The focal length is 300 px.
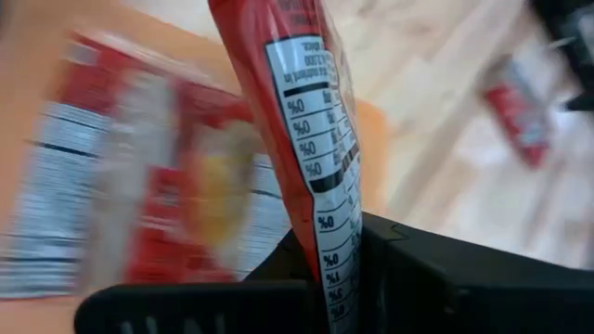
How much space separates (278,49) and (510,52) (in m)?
0.544

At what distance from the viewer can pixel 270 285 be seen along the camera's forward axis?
36mm

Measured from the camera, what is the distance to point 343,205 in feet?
0.230

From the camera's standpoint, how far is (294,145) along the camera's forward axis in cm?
6.5

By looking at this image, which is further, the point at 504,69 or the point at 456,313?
the point at 504,69

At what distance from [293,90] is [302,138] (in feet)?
0.034

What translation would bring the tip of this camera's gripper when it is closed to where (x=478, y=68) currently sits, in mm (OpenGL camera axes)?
(245, 164, -315)

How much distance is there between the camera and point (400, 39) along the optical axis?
36.3 cm

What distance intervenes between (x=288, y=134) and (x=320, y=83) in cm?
1.3

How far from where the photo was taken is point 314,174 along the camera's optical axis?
6.6 centimetres

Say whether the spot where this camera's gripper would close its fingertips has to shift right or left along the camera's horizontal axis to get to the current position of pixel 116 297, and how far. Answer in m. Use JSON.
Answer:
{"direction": "left", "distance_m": 0.033}

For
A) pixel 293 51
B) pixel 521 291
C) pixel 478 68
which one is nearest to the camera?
pixel 521 291

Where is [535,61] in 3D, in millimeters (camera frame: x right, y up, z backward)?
(392, 179, -493)

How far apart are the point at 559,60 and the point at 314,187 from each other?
2.212 feet

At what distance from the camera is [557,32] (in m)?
0.499

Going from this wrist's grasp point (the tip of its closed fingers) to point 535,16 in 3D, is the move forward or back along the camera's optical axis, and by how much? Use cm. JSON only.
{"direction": "forward", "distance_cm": 40.6}

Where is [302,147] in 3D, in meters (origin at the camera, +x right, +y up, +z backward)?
(0.001, 0.005, -0.065)

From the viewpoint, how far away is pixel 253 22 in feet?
0.198

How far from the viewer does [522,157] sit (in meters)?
0.448

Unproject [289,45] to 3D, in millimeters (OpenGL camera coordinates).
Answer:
(-2, 26, -62)

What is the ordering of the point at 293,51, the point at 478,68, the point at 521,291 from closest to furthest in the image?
the point at 521,291
the point at 293,51
the point at 478,68

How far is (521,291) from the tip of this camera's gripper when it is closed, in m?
0.076

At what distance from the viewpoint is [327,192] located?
0.067 metres

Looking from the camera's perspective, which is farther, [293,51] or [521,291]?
[293,51]

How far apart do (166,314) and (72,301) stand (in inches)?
8.49

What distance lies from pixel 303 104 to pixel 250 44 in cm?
1.6

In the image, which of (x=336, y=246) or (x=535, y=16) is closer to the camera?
(x=336, y=246)
